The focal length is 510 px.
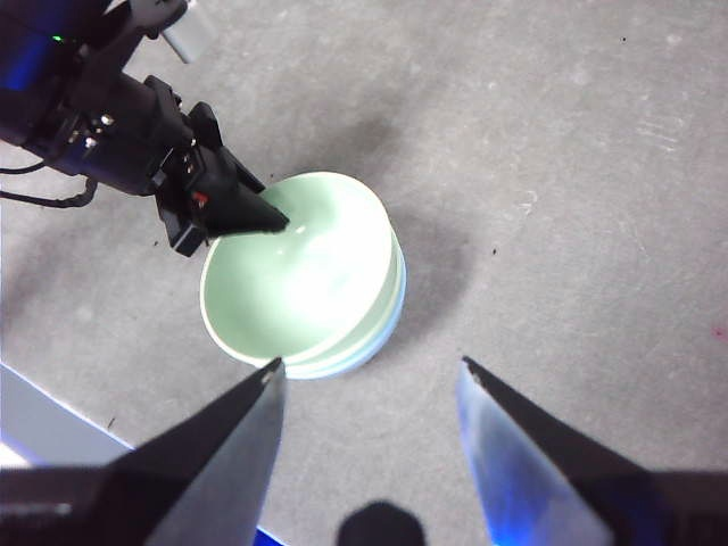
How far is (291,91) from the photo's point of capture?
51.3 cm

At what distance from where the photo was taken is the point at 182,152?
313 millimetres

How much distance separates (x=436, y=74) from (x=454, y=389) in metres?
0.30

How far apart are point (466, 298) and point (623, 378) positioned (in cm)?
11.8

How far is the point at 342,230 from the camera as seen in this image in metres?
0.37

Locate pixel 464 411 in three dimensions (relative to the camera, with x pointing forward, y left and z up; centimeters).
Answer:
(12.2, -2.2, -3.3)

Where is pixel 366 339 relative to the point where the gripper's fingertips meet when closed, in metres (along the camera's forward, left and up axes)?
(0.174, 0.004, -0.015)

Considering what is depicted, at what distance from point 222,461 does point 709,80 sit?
49.2 centimetres

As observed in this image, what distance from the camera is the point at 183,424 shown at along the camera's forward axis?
93 millimetres

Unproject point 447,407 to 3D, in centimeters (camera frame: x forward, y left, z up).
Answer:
(36.2, -5.3, -9.7)

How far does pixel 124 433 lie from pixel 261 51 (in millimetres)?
393

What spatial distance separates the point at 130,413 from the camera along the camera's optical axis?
1.337ft

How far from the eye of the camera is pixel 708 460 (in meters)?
0.32

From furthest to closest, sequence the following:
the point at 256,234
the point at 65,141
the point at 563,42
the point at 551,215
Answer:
the point at 563,42
the point at 551,215
the point at 256,234
the point at 65,141

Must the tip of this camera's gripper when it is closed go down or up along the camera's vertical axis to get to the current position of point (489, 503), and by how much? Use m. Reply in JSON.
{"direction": "down", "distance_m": 0.023}

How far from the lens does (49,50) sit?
0.25 m

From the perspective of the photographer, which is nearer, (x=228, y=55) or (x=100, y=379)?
(x=100, y=379)

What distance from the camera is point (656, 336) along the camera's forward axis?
1.160ft

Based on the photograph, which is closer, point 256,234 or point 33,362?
point 256,234

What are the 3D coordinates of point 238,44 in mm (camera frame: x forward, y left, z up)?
(554, 145, 244)

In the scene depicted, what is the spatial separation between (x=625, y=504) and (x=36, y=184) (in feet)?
2.00

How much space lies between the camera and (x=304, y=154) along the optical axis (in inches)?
18.81

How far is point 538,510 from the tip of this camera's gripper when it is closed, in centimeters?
5.7

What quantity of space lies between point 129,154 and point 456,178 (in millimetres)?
253

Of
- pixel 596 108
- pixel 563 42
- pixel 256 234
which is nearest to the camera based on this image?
pixel 256 234

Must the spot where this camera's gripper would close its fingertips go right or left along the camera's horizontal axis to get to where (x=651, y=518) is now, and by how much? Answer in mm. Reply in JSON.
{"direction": "right", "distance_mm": 31}

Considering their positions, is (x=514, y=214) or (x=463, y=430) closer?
(x=463, y=430)
